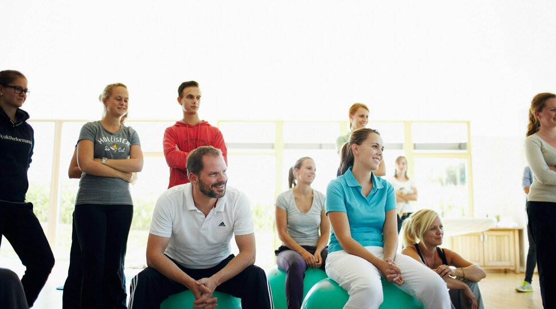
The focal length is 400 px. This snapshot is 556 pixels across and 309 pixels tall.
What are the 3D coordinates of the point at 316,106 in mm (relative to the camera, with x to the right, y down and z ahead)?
(672, -841, 7004)

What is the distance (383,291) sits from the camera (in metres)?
2.01

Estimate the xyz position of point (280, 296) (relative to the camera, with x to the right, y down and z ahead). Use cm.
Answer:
(2, 98, 279)

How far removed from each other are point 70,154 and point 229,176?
321 cm

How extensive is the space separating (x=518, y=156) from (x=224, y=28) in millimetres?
5366

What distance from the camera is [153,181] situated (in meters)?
7.76

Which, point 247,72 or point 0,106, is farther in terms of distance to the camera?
point 247,72

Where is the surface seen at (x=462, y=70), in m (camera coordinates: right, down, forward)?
(2.44, -1.12, 5.35)

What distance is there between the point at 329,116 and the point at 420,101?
164cm

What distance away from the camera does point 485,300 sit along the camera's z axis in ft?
13.1

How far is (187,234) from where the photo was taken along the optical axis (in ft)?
6.72

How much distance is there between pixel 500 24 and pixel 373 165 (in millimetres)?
2637

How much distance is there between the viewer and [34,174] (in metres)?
7.83

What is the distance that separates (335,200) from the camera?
227 cm

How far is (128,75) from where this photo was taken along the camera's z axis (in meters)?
5.86

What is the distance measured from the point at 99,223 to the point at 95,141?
0.54m

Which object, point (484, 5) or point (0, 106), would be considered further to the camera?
point (484, 5)

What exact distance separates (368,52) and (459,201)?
397 centimetres

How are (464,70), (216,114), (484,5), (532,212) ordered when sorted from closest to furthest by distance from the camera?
1. (532,212)
2. (484,5)
3. (464,70)
4. (216,114)

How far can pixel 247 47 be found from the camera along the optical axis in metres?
4.98

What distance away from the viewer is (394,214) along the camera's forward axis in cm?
237

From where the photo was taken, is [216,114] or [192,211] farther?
[216,114]

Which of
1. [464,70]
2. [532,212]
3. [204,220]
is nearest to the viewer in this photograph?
[204,220]
